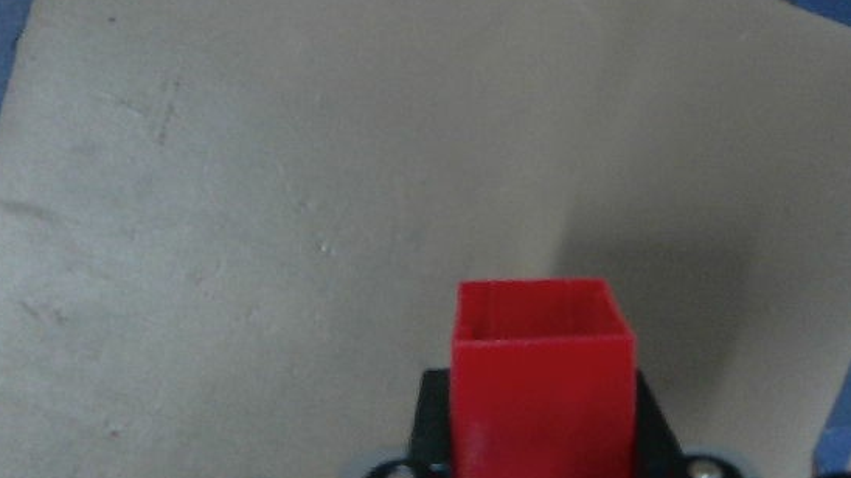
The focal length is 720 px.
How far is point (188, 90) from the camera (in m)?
0.18
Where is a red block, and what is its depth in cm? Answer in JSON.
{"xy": [542, 348], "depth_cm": 12.6}
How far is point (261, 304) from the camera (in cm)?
18.6
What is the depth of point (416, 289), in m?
0.18
